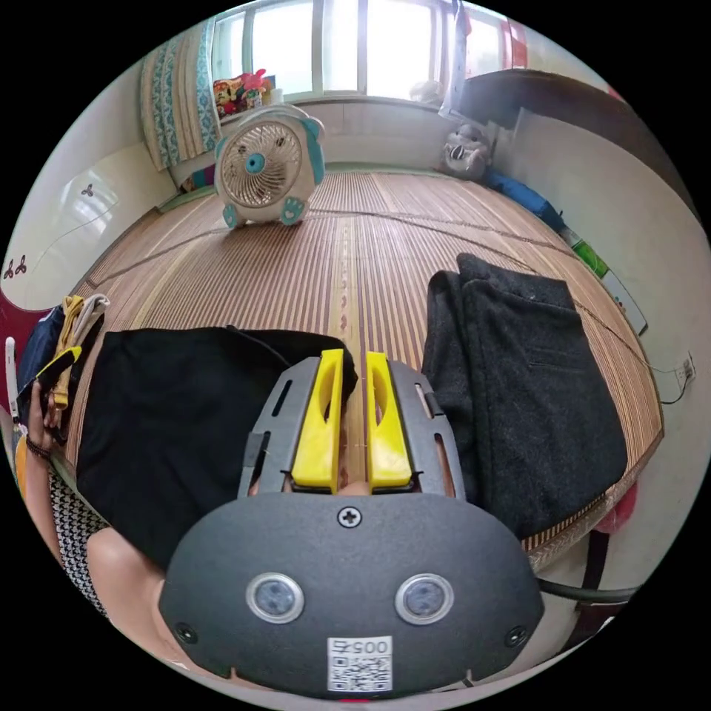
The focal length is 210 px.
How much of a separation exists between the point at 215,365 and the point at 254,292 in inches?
5.84

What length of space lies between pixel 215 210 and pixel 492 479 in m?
1.14

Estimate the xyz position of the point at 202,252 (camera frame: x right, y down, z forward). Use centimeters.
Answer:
(-41.6, -28.3, 42.0)

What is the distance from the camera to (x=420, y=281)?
334mm

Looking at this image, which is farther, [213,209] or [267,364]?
[213,209]

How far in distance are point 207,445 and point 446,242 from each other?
0.58 metres

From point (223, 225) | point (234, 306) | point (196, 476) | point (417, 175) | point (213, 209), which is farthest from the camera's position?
point (417, 175)

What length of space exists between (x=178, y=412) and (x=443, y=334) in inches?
14.67

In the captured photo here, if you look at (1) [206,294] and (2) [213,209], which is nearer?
(1) [206,294]

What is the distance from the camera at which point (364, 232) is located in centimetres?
43.2

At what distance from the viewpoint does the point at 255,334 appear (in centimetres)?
26.1

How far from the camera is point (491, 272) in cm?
25.7

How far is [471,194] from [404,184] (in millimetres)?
338

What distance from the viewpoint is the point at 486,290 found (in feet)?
0.77

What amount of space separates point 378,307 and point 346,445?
0.20 m

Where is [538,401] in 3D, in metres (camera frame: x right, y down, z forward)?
(0.210, 0.049, 0.184)

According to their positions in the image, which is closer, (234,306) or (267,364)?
(267,364)

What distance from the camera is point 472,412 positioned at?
195 mm

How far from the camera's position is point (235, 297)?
32.6 centimetres

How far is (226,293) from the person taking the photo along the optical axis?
0.33 metres

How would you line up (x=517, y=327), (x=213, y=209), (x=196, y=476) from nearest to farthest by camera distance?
(x=196, y=476) → (x=517, y=327) → (x=213, y=209)

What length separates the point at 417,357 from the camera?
0.859ft

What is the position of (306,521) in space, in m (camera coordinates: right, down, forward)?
(-0.013, 0.041, 0.042)
